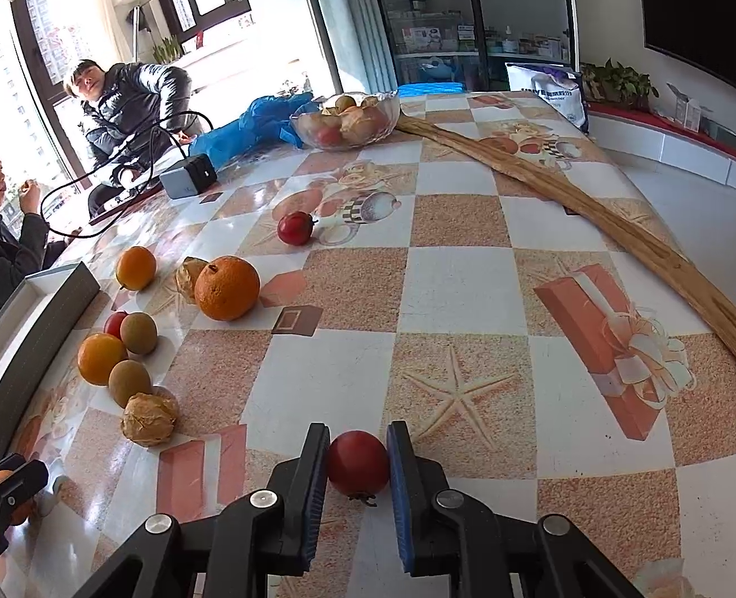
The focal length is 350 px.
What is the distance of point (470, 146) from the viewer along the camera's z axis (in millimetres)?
293

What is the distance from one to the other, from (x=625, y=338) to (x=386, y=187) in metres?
0.204

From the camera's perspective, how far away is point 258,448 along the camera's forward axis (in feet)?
0.425

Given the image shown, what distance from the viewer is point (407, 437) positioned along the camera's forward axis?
0.334ft

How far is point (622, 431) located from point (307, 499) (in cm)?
12.2

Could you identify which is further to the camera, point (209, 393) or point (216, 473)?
point (209, 393)

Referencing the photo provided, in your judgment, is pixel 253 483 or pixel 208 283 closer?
pixel 253 483

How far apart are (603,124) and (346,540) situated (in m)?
1.960

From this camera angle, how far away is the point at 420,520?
6.5cm

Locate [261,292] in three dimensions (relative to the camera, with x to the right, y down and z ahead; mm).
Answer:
(-64, -5, 205)

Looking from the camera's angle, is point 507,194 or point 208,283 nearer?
point 208,283

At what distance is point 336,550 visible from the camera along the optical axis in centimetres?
9.6

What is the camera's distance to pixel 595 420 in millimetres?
111

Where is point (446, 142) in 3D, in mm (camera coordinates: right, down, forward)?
(77, -158, 317)

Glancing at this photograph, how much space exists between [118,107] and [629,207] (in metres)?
1.595

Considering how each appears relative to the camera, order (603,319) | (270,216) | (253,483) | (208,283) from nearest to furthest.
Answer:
(253,483) → (603,319) → (208,283) → (270,216)

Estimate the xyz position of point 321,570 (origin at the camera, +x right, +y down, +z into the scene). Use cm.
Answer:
(-1.6, 9.2, 9.2)

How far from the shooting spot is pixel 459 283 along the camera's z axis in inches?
7.02

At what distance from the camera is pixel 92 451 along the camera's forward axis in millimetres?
139

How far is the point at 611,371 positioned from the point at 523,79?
1591 millimetres

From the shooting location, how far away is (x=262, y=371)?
0.160 meters

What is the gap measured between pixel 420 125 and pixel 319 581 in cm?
41.2

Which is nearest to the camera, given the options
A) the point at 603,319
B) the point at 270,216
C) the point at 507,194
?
the point at 603,319
